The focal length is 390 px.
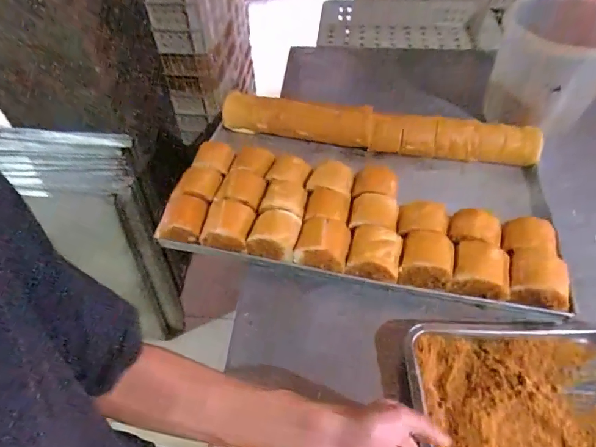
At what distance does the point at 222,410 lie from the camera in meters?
0.377

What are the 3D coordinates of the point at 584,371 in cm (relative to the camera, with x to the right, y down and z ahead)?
(41.8, 21.6, 58.3)

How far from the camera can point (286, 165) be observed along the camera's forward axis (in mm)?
802

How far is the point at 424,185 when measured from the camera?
3.027 feet

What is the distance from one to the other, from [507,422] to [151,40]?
1515 millimetres

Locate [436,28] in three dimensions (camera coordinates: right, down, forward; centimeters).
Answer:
(56.2, -79.1, 160.5)

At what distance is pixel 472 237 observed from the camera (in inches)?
26.37

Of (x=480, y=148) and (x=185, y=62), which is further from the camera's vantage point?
(x=185, y=62)

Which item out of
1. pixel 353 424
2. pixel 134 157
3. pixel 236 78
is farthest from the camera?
pixel 236 78

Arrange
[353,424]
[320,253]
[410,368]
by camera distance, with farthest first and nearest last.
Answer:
[320,253] > [410,368] > [353,424]

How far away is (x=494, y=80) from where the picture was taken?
41.87 inches

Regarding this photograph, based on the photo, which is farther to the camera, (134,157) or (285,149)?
(134,157)

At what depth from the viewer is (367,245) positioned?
2.136 ft

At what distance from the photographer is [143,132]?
1617mm

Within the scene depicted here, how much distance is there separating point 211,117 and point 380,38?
795 millimetres

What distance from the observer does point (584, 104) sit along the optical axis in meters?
0.963

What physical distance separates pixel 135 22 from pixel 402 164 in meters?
1.082

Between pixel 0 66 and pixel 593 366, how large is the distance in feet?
5.036

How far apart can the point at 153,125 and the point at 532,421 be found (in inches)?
61.74

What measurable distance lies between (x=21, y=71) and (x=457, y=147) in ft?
3.954

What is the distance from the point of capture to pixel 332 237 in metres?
0.666

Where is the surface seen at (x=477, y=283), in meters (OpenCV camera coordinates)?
(0.281, 0.094, 0.621)

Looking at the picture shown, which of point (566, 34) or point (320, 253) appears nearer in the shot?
point (320, 253)
